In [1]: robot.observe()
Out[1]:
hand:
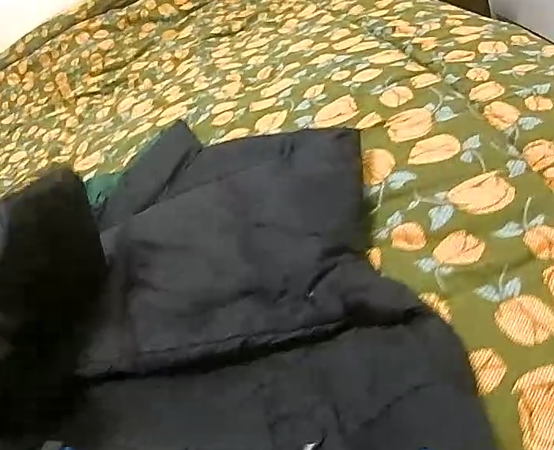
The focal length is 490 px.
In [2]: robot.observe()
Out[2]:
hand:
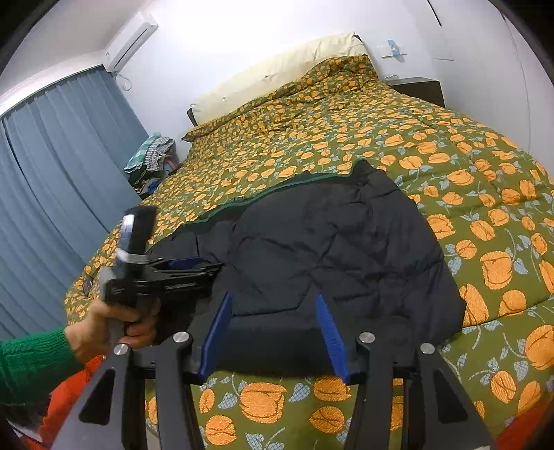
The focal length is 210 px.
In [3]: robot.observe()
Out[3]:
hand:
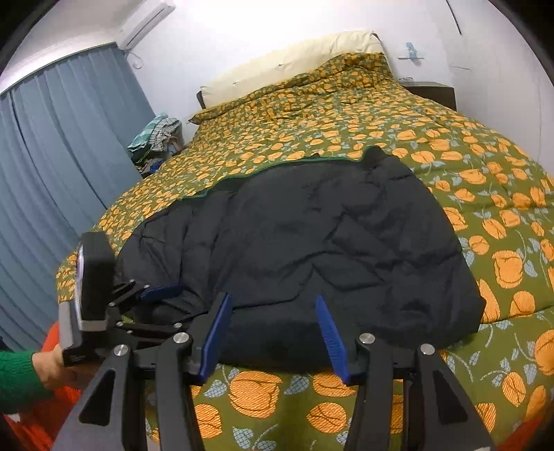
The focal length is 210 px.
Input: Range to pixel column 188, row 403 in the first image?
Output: That's 9.4 inches.
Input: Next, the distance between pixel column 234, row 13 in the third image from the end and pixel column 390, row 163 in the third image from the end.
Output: ~36.0 inches
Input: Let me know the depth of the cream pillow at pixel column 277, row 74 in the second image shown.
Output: About 49.3 inches.
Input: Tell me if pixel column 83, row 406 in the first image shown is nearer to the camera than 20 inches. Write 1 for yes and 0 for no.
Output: 1
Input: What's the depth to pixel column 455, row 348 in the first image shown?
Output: About 8.1 inches from the camera.
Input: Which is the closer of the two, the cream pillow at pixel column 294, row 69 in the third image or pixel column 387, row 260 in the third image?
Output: Pixel column 387, row 260 in the third image is nearer.
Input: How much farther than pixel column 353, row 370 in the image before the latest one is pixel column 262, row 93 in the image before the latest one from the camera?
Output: 50.6 inches farther.
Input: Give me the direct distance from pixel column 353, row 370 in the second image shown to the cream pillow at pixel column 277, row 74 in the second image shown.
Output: I get 69.2 inches.
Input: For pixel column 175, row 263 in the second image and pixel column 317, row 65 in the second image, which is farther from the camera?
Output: Farther: pixel column 317, row 65 in the second image
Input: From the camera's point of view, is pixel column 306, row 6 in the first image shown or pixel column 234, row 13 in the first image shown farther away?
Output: Pixel column 234, row 13 in the first image shown is the more distant one.
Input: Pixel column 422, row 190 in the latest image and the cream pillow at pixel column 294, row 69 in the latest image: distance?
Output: Around 61.7 inches, point to point.
